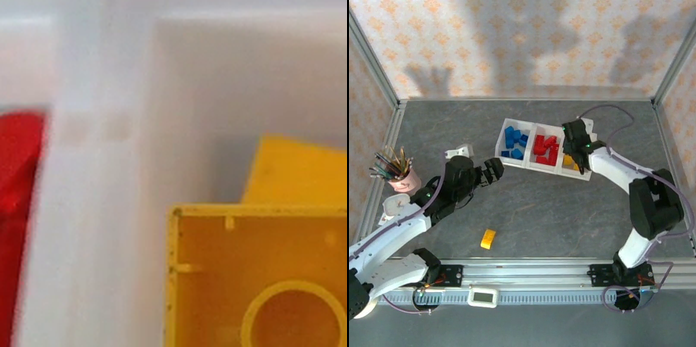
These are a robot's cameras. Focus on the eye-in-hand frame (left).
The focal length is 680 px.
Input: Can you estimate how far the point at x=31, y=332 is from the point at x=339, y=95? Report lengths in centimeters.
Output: ~9.6 centimeters
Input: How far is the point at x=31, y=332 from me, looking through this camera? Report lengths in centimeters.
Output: ~13.5 centimeters
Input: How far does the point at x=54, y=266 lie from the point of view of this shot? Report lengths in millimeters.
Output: ~138 millimeters
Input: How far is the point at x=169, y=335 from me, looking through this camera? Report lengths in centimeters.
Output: ~8.3 centimeters
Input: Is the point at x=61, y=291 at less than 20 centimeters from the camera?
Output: Yes
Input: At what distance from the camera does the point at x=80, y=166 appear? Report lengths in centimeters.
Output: ~14.2 centimeters
